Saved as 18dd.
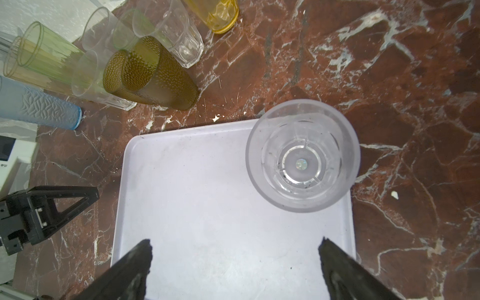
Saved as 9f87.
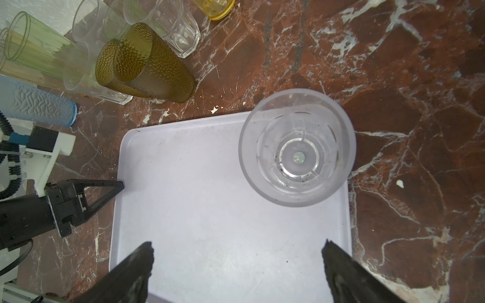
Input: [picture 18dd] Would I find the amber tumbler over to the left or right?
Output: left
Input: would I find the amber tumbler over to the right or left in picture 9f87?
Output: left
